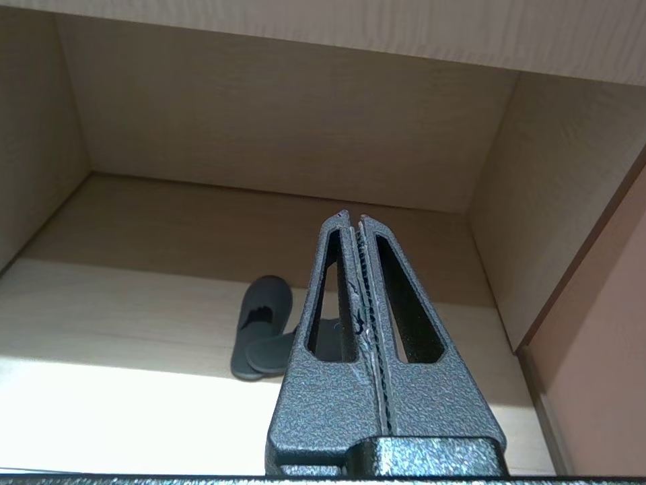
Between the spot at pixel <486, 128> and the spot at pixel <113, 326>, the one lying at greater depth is the spot at pixel <486, 128>.
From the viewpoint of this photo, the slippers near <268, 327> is 93.2 centimetres away.
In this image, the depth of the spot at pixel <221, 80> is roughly 115.6 centimetres.
